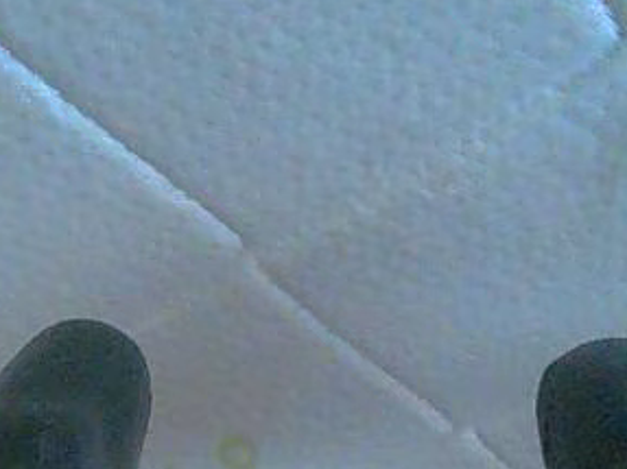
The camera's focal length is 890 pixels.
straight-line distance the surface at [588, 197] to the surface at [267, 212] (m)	0.072
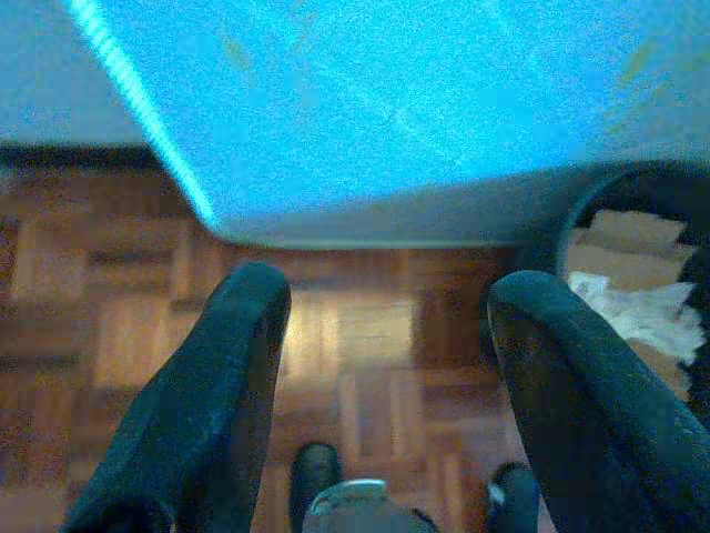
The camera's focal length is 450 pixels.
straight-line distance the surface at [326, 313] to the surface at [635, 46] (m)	0.501
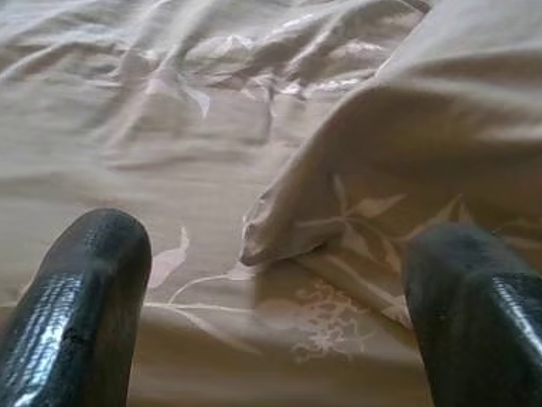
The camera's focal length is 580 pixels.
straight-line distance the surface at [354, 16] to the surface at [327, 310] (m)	0.294
